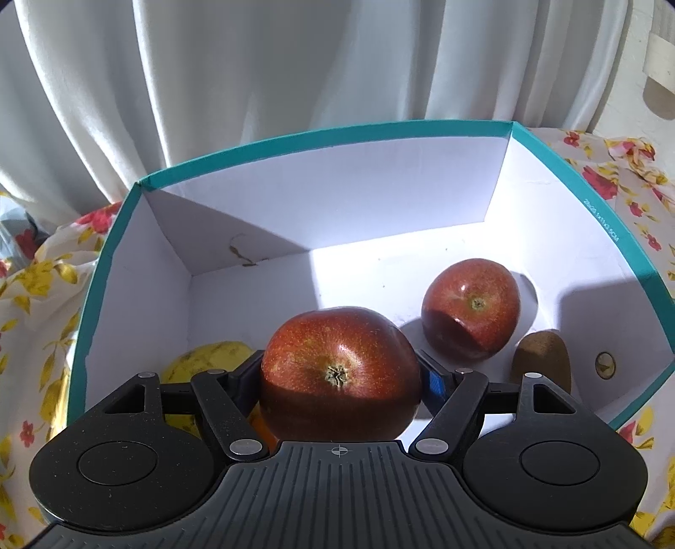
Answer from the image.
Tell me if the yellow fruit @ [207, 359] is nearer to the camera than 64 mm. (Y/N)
N
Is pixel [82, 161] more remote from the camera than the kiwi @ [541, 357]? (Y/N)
Y
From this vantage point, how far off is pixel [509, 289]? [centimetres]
17.0 cm
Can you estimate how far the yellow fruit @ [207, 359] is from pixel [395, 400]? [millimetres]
106 mm
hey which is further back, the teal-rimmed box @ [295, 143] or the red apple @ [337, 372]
the teal-rimmed box
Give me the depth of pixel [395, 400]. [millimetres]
102 mm
